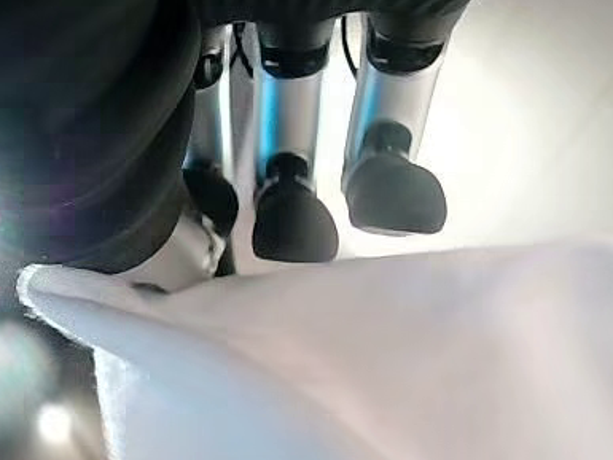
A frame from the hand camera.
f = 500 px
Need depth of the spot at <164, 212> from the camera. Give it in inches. That's 4 inches.
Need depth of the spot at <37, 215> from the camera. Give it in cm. It's about 7 centimeters away.
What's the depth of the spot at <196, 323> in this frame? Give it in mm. Estimated at 97 millimeters.
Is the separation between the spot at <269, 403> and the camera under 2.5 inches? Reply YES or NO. NO
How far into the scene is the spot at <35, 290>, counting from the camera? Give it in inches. I'd say 4 inches.
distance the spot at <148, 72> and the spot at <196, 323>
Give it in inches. The distance is about 2 inches.
